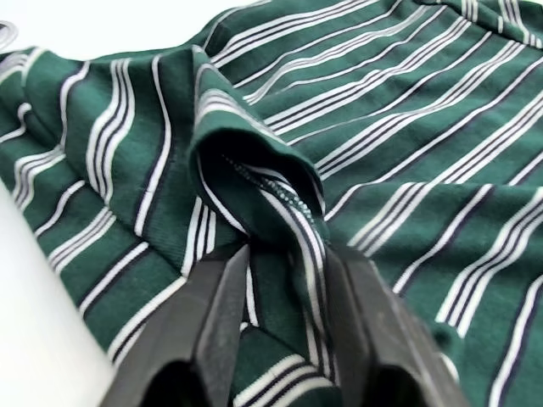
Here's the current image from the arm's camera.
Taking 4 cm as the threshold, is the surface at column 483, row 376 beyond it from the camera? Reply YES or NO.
YES
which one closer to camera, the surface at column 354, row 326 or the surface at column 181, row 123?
The surface at column 354, row 326
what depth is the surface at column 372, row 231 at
About 10.1 cm
